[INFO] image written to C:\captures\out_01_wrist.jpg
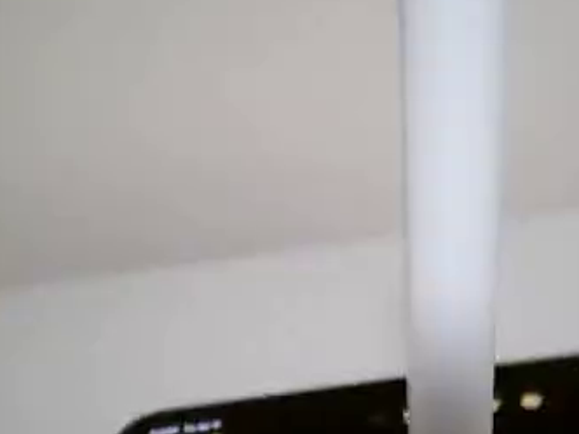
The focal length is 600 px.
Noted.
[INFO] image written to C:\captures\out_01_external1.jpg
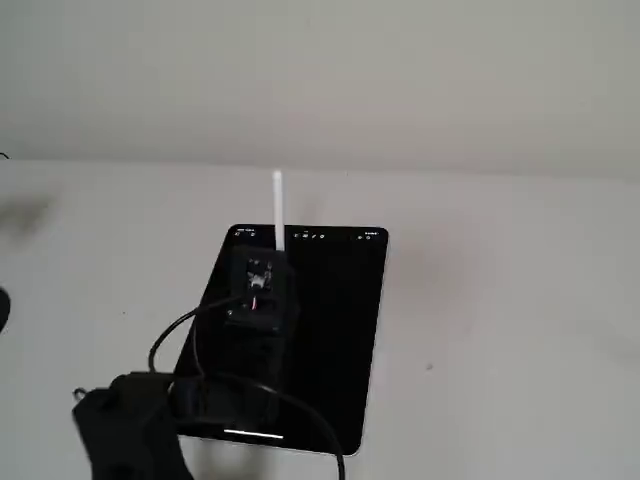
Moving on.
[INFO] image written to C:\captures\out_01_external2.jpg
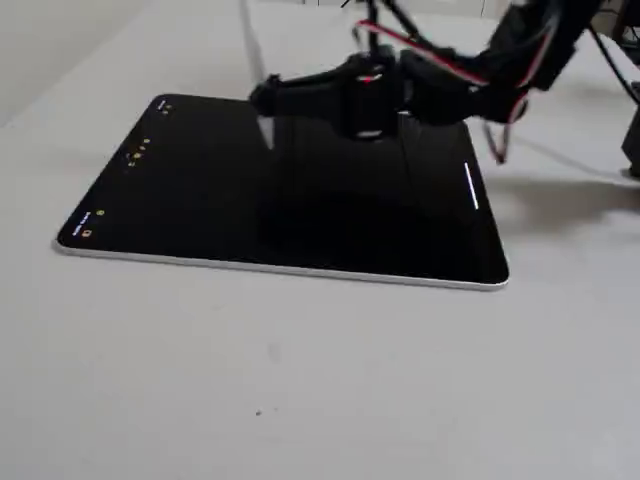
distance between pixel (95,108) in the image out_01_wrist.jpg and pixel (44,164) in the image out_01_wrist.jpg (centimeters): 4
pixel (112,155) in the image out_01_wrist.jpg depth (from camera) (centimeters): 32
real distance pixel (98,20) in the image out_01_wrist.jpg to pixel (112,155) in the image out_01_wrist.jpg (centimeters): 6
